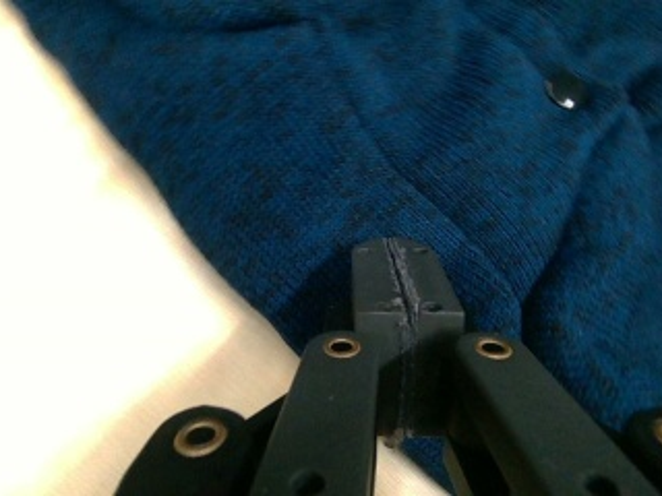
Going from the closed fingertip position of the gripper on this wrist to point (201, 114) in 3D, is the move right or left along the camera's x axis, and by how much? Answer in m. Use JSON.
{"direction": "left", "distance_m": 0.044}

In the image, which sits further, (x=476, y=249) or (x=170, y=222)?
(x=170, y=222)

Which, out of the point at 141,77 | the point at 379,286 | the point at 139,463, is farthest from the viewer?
the point at 141,77

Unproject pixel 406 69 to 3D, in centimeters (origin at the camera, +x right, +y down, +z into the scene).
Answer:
(2.2, -5.2, 12.9)

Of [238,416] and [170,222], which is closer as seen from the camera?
[238,416]

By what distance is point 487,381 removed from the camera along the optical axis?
0.063m

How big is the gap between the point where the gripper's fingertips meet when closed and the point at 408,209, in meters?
0.022

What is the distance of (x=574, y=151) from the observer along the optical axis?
0.383 ft

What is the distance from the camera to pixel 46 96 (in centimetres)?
12.4

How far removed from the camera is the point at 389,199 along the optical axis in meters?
0.100

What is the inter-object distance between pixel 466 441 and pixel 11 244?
11.2 centimetres

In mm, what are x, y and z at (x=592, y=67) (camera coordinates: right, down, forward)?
(87, -60, 144)

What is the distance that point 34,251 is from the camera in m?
0.112

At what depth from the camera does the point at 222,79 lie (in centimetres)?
11.0

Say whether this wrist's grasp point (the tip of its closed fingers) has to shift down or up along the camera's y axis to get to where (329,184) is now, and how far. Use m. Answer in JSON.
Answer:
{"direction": "up", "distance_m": 0.022}

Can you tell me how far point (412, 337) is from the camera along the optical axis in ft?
0.251

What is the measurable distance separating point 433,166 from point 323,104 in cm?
3.1

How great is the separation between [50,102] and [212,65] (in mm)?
46

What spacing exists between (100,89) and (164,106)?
0.027 metres

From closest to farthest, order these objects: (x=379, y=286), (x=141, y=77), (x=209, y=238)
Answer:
(x=379, y=286)
(x=209, y=238)
(x=141, y=77)

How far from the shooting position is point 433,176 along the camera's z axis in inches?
4.15

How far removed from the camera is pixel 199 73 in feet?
0.369

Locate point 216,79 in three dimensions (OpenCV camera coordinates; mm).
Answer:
(-28, -41, 110)

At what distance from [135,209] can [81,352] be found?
0.036 meters

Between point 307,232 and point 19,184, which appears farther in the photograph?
point 19,184

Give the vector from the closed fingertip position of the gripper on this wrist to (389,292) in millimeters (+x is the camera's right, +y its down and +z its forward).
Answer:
(-4, 1, -32)
